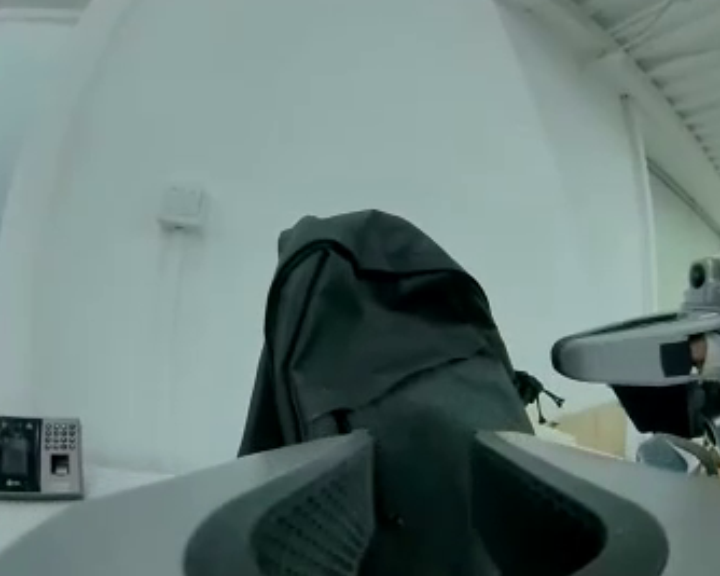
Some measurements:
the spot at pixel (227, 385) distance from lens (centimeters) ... 66.9
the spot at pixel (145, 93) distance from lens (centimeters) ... 63.2
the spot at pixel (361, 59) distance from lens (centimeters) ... 83.1
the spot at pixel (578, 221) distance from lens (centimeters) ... 114.6
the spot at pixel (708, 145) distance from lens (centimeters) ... 179.8
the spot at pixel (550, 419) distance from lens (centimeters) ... 96.2
